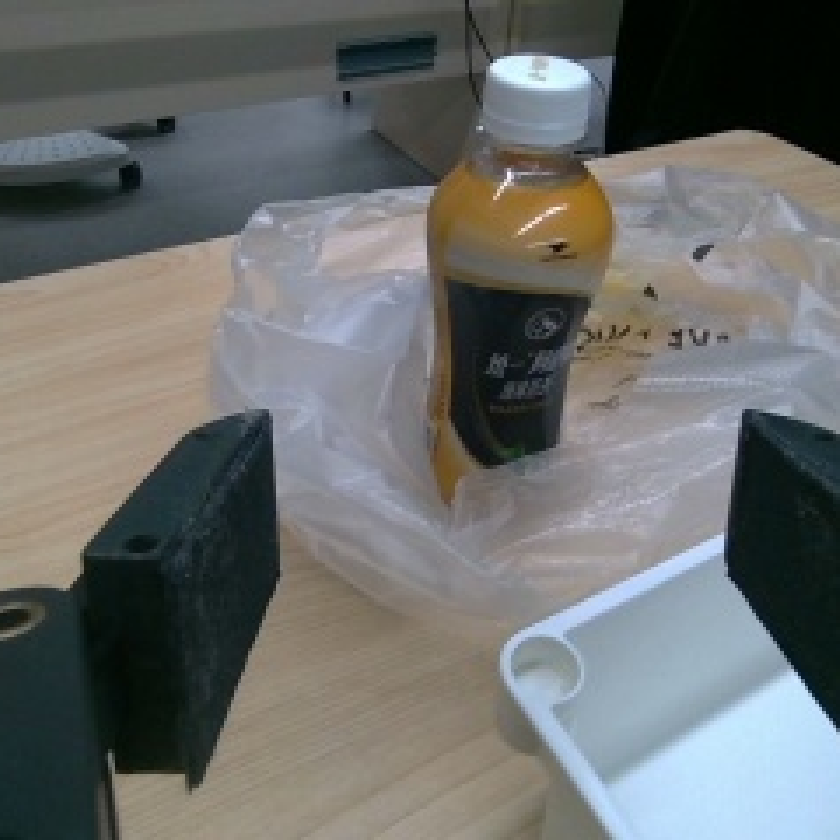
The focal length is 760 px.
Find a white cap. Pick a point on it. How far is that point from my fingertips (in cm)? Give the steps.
Where the fingertips would meet: at (489, 470), depth ≈ 11.4 cm
White cap: at (540, 89), depth ≈ 20.2 cm
Forward = object depth − fingertip depth = 20.2 − 11.4 = 8.8 cm
Right of the fingertips ≈ 2.1 cm
Down from the fingertips ≈ -9.6 cm
Distance = √(forward² + right² + down²) = √(8.8² + 2.1² + (-9.6)²) = 13.2 cm
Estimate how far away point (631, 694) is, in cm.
21.3
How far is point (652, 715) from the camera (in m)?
0.229
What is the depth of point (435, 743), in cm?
23.6
